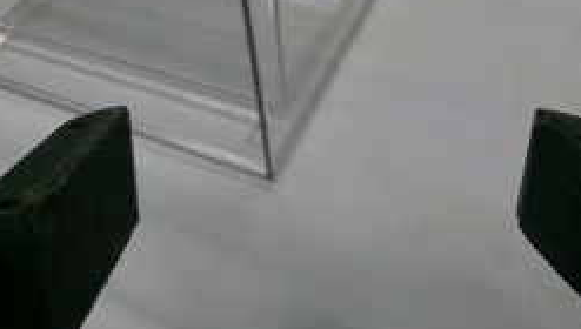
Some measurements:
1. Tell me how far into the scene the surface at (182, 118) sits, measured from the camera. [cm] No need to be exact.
19cm
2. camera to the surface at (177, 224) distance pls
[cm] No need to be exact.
16cm
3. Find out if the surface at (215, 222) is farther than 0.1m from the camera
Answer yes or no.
yes
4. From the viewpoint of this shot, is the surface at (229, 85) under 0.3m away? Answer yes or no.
yes
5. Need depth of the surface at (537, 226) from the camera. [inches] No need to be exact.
4in
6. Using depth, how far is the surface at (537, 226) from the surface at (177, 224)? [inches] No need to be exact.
4in
